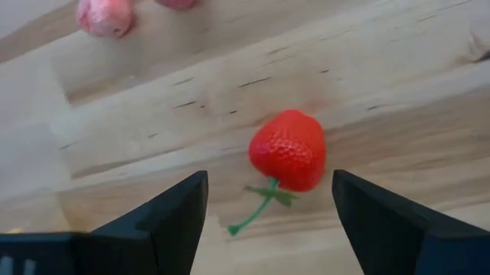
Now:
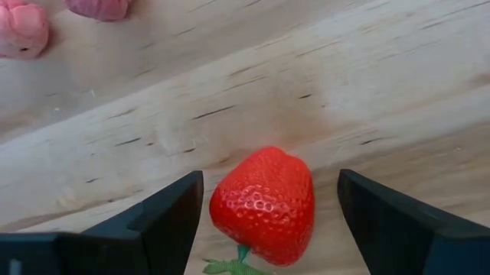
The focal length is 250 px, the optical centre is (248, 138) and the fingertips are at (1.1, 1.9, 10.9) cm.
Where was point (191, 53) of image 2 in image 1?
[239, 36]
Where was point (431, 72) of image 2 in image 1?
[423, 54]
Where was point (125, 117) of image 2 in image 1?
[184, 84]
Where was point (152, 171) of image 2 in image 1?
[203, 128]
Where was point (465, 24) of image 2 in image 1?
[451, 17]
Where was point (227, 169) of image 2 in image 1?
[260, 126]
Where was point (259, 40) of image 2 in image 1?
[291, 28]
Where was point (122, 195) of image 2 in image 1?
[177, 147]
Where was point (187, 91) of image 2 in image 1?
[234, 65]
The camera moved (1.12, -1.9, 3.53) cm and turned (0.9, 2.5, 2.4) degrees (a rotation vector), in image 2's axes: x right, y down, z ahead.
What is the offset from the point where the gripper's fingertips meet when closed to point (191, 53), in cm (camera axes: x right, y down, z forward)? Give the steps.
In image 1: (239, 36)
Lens distortion: small
With the camera's turn undone = (239, 36) rotated by (-0.9, -2.5, -2.4) degrees = (224, 41)
Shift in x = 224 − 191 = 33 px
Pixels from centre = 224 − 248 = -24 px
Depth = (focal length × move right − pixels from centre × move ahead) / shift = (250 × 1.12 − (-24) × 3.53) / 33 = (280 − (-84.72)) / 33 = 364.72 / 33 = 11.1 cm
Right of the camera = (x − centre x) × depth / focal length = (191 − 248) × 11.1 / 250 = -2.5 cm
Down from the camera = (y − centre y) × depth / focal length = (53 − 138) × 11.1 / 250 = -3.8 cm
From the fingertips = (right, down, depth) − fingertips = (-2.5, -3.8, 11.1) − (1.1, 1.9, 10.9) = (-3.6, -5.7, 0.2) cm
Would the fingertips close on that exact spot? no
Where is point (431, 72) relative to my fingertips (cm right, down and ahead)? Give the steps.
In image 1: (423, 54)
Lens distortion: small
With the camera's turn undone = (423, 54) rotated by (-0.9, -2.5, -2.4) degrees = (403, 54)
Shift in x = 403 − 431 = -28 px
Pixels from centre = 403 − 248 = 155 px
Depth = (focal length × move right − pixels from centre × move ahead) / shift = (250 × 1.12 − 155 × 3.53) / (-28) = (280 − 547.15) / (-28) = -267.15 / (-28) = 9.5 cm
Right of the camera = (x − centre x) × depth / focal length = (431 − 248) × 9.5 / 250 = 7.0 cm
Down from the camera = (y − centre y) × depth / focal length = (72 − 138) × 9.5 / 250 = -2.5 cm
From the fingertips = (right, down, depth) − fingertips = (7.0, -2.5, 9.5) − (1.1, 1.9, 10.9) = (5.9, -4.4, -1.4) cm
Would the fingertips close on that exact spot? no
